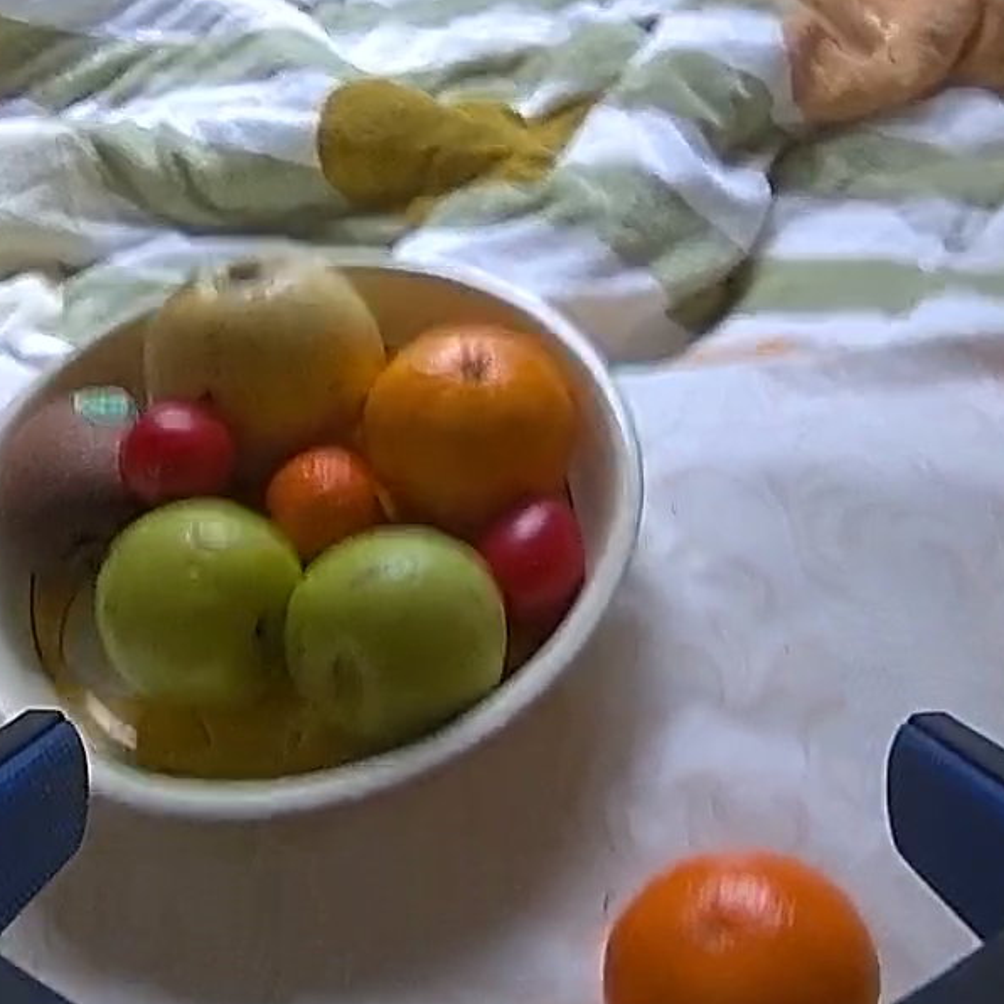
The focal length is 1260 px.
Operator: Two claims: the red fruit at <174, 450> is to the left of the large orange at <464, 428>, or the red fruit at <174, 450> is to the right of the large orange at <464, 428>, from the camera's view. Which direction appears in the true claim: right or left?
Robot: Left.
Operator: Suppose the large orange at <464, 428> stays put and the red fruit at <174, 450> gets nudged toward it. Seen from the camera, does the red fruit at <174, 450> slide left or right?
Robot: Right.
